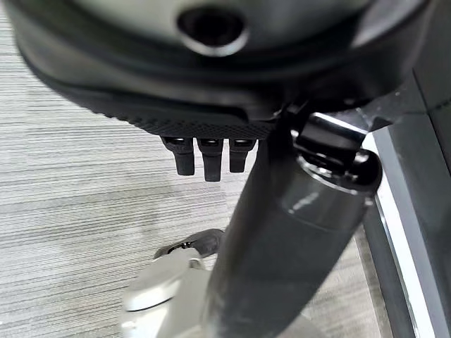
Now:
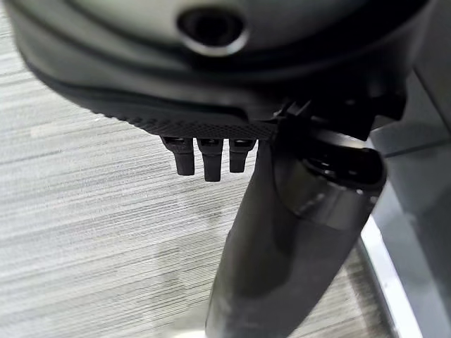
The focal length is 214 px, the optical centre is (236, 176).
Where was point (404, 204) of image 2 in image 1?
[394, 150]
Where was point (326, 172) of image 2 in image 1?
on the gripper
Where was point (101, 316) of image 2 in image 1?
[143, 213]
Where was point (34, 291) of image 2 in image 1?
[76, 184]
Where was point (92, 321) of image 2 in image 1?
[134, 217]
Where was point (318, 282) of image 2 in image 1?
on the gripper
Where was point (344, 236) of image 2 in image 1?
on the gripper
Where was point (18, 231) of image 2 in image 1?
[60, 126]
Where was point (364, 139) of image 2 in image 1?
on the gripper
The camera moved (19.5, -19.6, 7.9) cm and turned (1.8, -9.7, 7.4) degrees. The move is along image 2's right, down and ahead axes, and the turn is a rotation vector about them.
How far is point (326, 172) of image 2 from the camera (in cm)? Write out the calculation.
Match in image 1: it moves with the camera, so can't triangulate
Estimated depth ~ 6.7 cm
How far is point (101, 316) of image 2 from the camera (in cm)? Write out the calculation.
Match in image 1: (143, 213)
Lens distortion: small
Without the rotation = (143, 213) rotated by (-1.8, 9.7, -7.4) degrees = (189, 227)
Parallax in y = 227 - 316 = -89 px
Pixels from centre = 227 - 176 = 51 px
Depth = (focal length * move down - pixels from centre * move ahead) / parallax = (214 * (-19.6) - 51 * 7.9) / (-89) = (-4194.4 - 402.9) / (-89) = -4597.3 / (-89) = 51.7 cm
